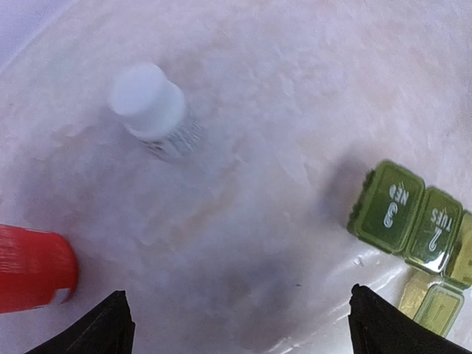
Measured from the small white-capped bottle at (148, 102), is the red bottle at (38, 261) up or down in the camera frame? down
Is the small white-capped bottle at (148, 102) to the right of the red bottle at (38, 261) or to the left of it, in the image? right
